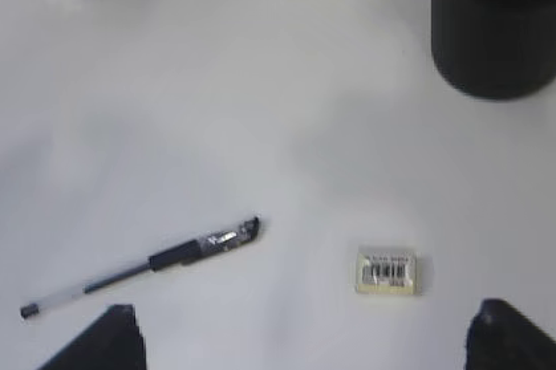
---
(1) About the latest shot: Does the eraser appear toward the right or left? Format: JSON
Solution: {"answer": "right"}
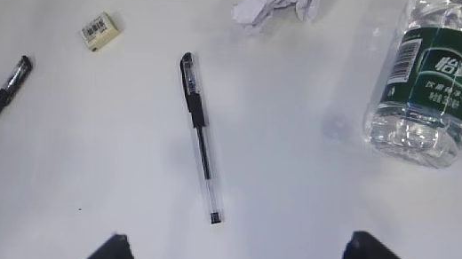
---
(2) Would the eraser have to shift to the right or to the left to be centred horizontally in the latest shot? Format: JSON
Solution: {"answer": "right"}
